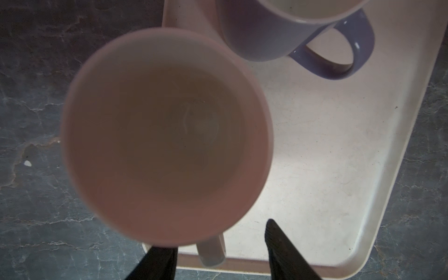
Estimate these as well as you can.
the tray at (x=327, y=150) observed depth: 17.9 centimeters.
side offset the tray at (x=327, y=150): Right 12.0 centimeters.
